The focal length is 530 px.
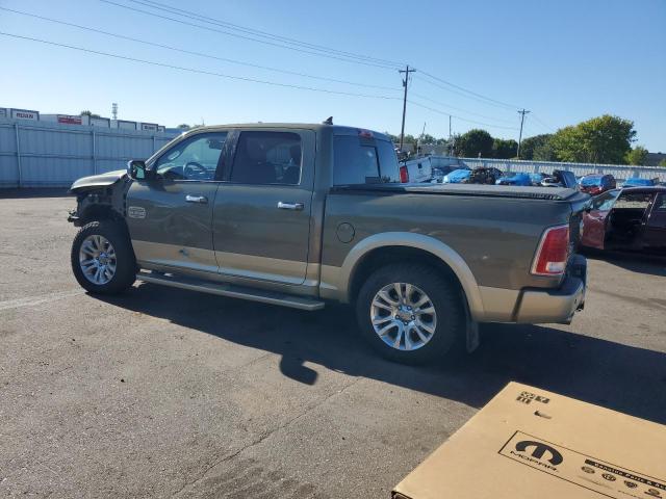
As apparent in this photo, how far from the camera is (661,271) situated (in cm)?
945

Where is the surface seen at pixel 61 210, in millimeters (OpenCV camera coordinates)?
(-7617, -1096, 14758)

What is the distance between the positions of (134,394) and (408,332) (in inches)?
87.2

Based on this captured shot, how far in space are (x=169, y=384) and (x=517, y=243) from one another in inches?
111

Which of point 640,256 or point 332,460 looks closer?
point 332,460

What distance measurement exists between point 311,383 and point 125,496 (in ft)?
5.62

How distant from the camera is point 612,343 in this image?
537 cm

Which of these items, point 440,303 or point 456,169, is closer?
point 440,303

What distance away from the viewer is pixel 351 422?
138 inches

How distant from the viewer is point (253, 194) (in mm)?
5066

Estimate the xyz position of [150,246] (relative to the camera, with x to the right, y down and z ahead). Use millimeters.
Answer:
(-2009, -29, 5777)

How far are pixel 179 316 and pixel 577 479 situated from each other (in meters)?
4.51

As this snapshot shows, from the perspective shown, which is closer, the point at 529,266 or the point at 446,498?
the point at 446,498

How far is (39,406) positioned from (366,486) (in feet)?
7.45

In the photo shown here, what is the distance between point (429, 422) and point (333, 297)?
5.27 feet

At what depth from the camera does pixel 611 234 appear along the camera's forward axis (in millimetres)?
9969

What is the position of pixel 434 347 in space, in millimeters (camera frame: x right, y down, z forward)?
(839, 813, 4344)

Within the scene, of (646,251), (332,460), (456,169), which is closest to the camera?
(332,460)

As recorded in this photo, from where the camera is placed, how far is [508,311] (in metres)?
4.08

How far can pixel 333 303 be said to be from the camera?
21.4 ft

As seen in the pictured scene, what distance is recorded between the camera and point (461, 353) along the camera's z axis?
16.0 feet

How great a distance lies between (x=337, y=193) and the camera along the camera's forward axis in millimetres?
4699

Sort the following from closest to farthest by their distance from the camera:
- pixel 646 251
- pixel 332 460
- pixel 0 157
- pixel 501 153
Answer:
pixel 332 460 → pixel 646 251 → pixel 0 157 → pixel 501 153
